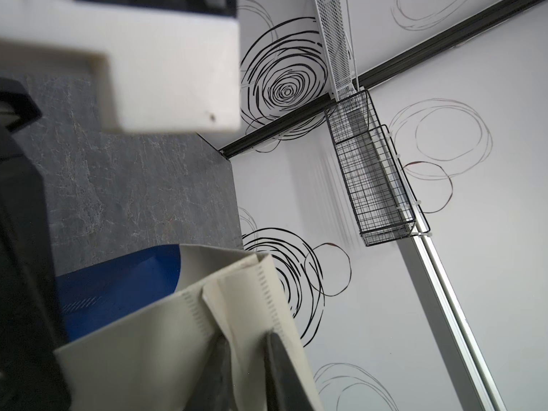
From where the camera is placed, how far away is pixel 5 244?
6.0 cm

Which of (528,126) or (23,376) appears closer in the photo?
(23,376)

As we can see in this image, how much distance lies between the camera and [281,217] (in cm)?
70.9

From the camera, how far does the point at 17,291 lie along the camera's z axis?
0.201 feet

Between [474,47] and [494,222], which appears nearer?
[494,222]

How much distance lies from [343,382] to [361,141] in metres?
0.54

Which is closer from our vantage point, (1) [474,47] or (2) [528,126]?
(2) [528,126]

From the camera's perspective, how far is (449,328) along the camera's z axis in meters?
0.49

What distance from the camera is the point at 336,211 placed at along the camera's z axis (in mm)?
667

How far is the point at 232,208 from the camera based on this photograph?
684mm

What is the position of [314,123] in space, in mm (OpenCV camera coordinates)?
(117, -233, 753)

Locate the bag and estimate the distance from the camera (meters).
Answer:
[141,351], 0.080 meters

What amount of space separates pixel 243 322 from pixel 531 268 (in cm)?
63.9

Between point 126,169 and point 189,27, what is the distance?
39.0 centimetres

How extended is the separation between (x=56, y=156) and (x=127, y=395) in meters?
0.31

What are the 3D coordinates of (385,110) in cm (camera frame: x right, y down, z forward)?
(29.3, -23.8, 68.6)

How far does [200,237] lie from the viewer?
0.50m

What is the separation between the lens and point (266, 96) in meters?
0.67
